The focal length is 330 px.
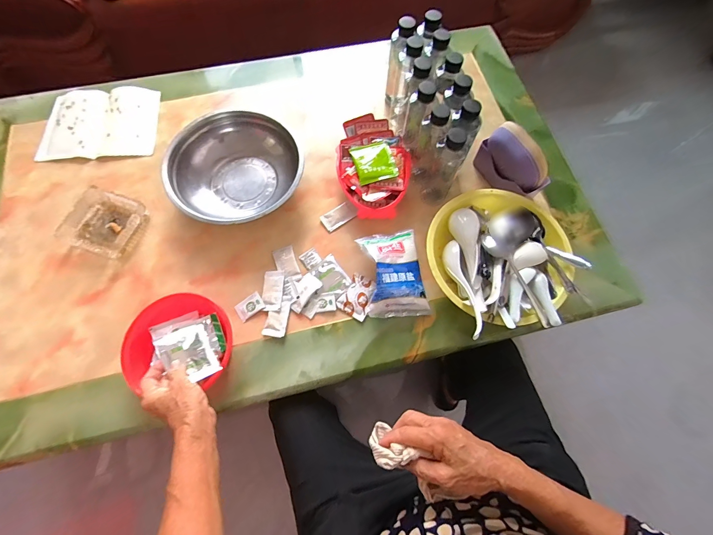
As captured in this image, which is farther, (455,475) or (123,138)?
(123,138)

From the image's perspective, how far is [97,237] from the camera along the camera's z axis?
2.066 feet

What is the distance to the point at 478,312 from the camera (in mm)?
507

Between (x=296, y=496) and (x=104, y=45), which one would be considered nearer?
(x=296, y=496)

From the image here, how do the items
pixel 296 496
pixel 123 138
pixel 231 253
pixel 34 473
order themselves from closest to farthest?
pixel 296 496, pixel 231 253, pixel 123 138, pixel 34 473

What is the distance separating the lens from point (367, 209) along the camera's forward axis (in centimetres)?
61.0

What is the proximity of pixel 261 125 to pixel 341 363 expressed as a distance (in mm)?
480

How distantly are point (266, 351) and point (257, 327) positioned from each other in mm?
47

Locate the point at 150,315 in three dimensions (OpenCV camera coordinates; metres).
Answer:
(-0.347, 0.081, 0.548)

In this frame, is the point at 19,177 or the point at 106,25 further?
the point at 106,25

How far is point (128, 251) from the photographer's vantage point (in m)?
0.63

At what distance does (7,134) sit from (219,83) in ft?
1.55

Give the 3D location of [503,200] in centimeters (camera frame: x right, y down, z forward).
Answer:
(27.6, -12.6, 60.9)

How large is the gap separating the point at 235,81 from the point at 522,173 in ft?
2.23

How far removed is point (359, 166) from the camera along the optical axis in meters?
0.64

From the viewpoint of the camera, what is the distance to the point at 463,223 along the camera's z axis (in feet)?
1.94

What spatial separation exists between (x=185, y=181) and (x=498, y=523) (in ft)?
2.33

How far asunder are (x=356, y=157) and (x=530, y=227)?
35.2 cm

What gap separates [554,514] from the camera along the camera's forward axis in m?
0.31

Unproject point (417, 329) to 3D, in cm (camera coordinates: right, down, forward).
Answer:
(10.9, 11.2, 58.5)

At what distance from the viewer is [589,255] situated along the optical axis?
2.133ft

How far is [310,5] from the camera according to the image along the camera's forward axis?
1099mm

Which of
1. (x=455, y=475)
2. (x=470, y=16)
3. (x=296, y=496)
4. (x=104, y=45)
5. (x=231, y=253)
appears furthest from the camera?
(x=470, y=16)
